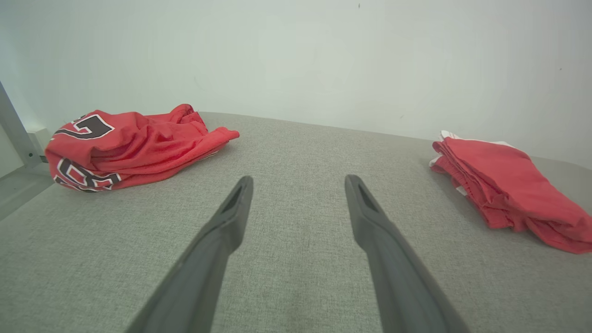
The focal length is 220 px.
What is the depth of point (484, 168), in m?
0.267
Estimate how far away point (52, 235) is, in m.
0.202
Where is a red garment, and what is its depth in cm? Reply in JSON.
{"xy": [112, 151], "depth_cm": 23.4}
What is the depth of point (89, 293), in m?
0.167
